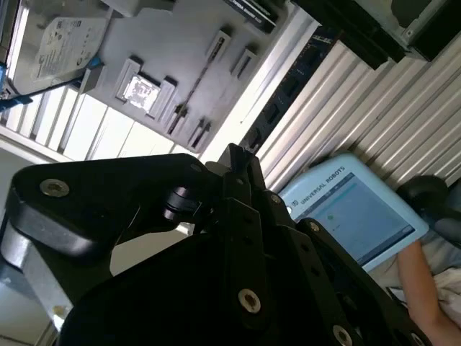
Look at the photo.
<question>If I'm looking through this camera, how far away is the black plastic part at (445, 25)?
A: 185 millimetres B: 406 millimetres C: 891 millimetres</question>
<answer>A</answer>
